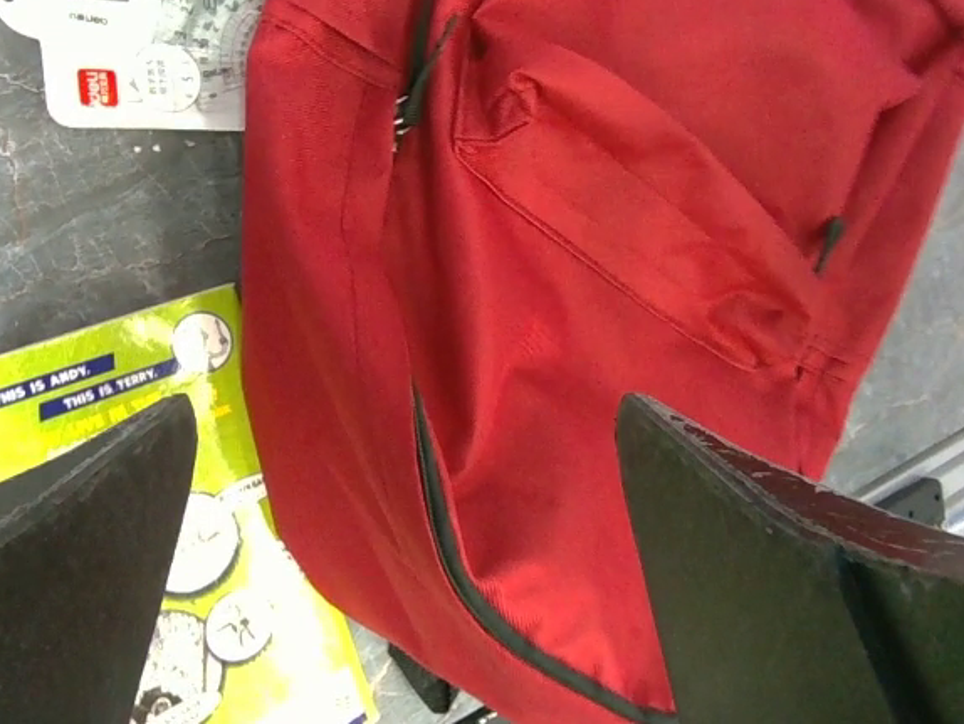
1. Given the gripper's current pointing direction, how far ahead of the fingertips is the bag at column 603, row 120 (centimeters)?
15.8 cm
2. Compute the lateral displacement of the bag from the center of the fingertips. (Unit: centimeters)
right 7.6 cm
